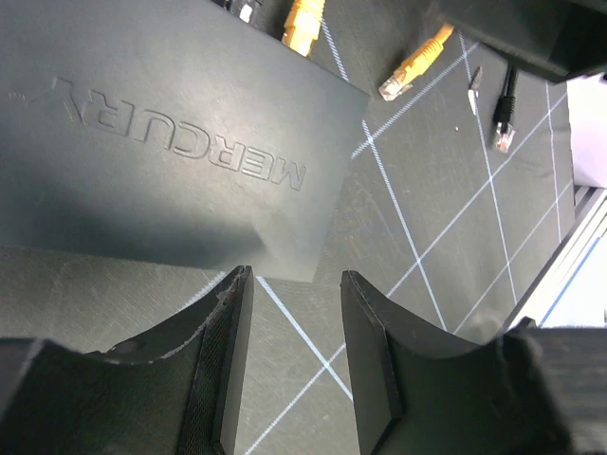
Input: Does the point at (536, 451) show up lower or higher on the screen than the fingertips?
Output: lower
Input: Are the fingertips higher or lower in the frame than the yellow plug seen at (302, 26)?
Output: lower
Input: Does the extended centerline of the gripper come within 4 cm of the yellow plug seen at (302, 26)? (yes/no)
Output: no
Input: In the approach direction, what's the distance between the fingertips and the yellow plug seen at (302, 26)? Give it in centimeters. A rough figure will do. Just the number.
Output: 9
